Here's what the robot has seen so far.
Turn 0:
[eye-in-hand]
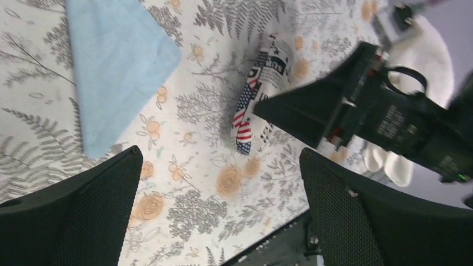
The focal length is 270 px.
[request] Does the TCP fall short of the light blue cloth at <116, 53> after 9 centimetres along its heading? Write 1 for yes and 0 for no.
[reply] 1
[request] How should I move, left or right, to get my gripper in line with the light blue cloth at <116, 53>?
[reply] left
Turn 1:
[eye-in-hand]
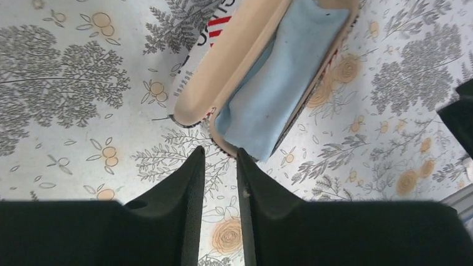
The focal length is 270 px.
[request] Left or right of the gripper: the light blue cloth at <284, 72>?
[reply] right
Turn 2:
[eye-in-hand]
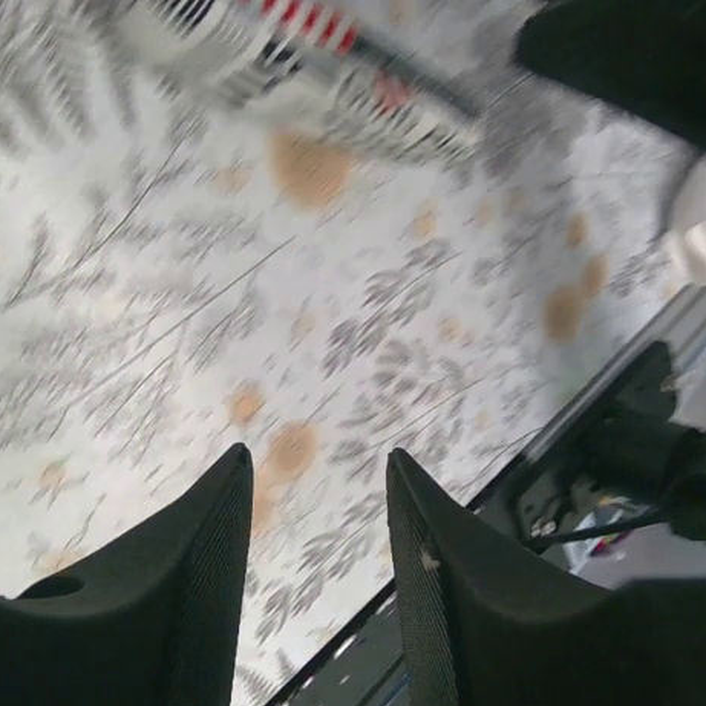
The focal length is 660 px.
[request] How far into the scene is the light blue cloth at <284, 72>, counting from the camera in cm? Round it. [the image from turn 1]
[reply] 21 centimetres
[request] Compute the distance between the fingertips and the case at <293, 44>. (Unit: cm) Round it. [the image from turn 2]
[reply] 15 centimetres
